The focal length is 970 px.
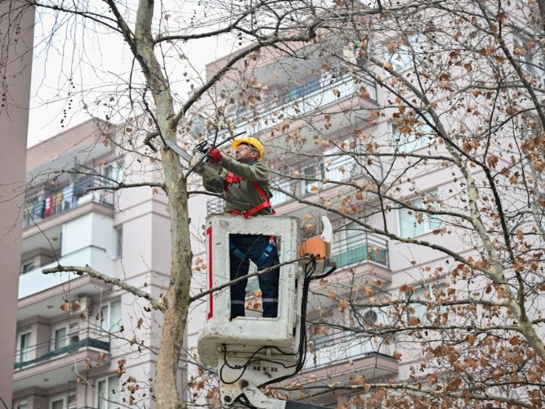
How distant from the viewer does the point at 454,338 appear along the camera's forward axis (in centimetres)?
1549

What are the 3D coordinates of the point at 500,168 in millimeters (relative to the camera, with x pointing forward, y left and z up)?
(24390, -5719, 892)

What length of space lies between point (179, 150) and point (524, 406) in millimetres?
6562

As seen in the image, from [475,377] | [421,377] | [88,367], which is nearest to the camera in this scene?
[88,367]

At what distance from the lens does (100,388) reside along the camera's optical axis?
30.3 meters

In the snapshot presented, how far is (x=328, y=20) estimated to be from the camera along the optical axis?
908 cm

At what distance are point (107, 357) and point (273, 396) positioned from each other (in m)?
16.7

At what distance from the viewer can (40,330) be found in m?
32.6

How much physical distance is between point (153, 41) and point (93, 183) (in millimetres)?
26142

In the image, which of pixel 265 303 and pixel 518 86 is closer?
pixel 265 303

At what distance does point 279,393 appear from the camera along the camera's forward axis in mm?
15258

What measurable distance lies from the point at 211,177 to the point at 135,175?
909 inches

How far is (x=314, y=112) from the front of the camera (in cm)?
1500

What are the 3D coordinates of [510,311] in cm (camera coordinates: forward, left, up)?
(1451, -355, -159)

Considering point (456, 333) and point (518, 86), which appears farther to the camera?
point (456, 333)

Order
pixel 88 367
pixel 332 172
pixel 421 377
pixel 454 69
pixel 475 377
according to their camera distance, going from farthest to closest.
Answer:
pixel 332 172 > pixel 454 69 > pixel 421 377 > pixel 475 377 > pixel 88 367

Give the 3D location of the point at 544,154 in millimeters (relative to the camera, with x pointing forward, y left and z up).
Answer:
(12755, -3570, 659)

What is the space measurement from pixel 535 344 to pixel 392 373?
1225 centimetres

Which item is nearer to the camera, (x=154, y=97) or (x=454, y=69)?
(x=154, y=97)

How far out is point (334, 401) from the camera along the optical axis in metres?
25.3

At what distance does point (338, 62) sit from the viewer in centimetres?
1389

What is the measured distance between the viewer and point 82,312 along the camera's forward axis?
15087mm

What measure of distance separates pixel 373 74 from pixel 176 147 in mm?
5981
